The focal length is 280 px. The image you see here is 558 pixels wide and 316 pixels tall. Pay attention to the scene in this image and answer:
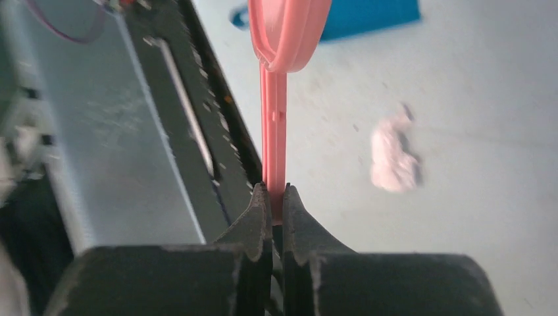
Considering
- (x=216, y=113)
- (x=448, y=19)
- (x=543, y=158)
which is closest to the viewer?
(x=543, y=158)

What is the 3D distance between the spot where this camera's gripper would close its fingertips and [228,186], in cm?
24.6

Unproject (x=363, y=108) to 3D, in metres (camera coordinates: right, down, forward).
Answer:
(0.081, -0.048, 0.279)

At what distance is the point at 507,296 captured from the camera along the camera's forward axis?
0.769 ft

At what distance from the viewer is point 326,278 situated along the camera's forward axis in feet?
0.105

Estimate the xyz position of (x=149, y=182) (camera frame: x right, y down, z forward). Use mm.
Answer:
(-222, 40, 477)

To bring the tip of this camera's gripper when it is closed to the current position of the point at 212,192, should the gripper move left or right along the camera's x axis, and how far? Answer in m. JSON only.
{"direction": "left", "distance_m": 0.096}

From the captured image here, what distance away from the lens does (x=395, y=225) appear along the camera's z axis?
0.276 meters

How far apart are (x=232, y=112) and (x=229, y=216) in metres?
0.139

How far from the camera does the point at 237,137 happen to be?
37.2cm

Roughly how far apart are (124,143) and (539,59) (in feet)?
1.830

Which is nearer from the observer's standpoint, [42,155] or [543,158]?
[543,158]

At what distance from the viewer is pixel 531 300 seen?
22.7 cm

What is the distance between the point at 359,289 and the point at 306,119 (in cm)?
29.0

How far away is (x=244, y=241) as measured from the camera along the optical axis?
0.078 metres

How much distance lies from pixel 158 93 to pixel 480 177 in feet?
1.399

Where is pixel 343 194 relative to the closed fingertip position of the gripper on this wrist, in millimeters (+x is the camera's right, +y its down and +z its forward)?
(68, 22, 152)

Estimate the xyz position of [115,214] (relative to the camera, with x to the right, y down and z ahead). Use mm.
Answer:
(-325, 111, 552)

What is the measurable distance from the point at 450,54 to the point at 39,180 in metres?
1.025

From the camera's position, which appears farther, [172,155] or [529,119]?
[172,155]

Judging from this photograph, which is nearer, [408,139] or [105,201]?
[408,139]

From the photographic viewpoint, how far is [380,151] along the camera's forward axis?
0.864 feet

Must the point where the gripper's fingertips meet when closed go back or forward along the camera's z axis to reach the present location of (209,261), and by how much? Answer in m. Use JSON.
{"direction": "back", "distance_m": 0.117}

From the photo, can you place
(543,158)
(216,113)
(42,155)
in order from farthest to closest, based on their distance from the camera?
1. (42,155)
2. (216,113)
3. (543,158)

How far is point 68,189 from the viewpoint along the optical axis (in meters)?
0.653

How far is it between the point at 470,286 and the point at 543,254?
0.885 ft

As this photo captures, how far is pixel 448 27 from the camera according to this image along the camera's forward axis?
234mm
